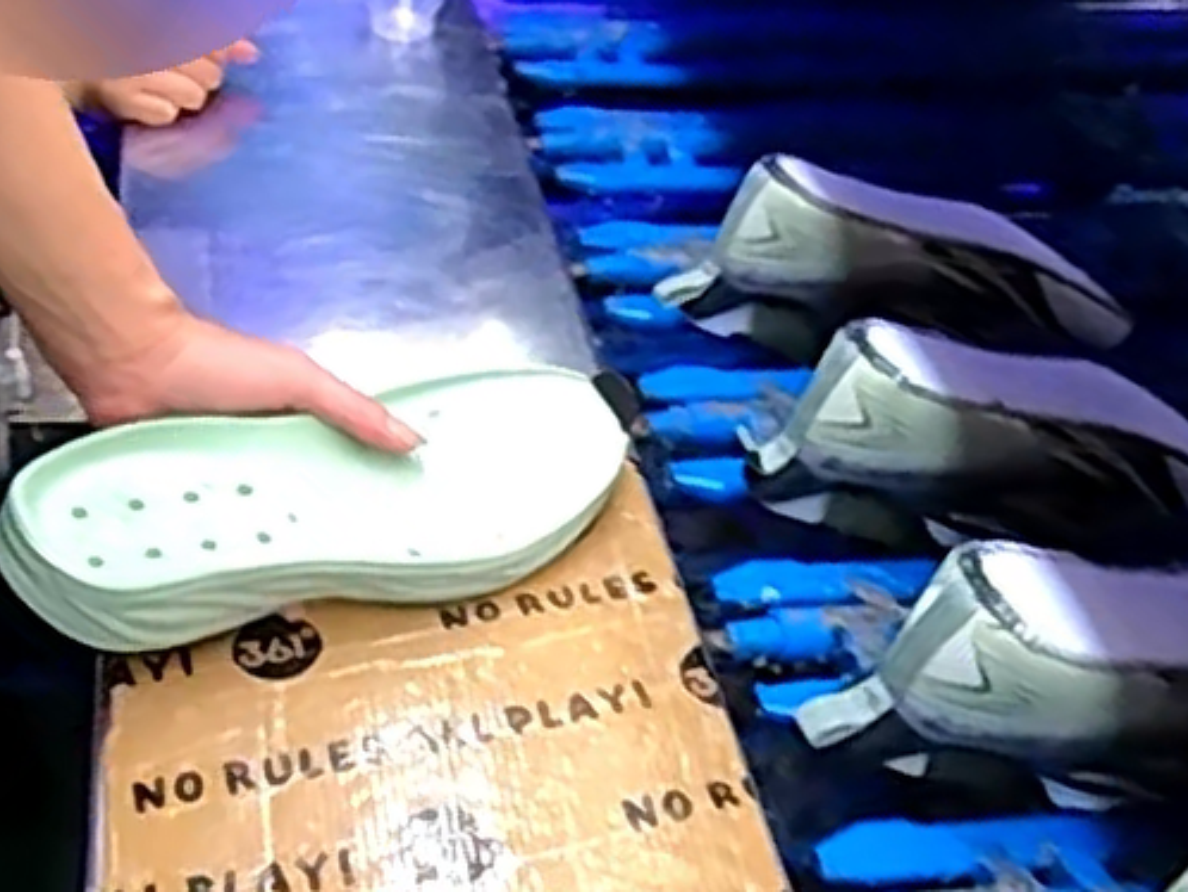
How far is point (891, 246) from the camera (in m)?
0.727
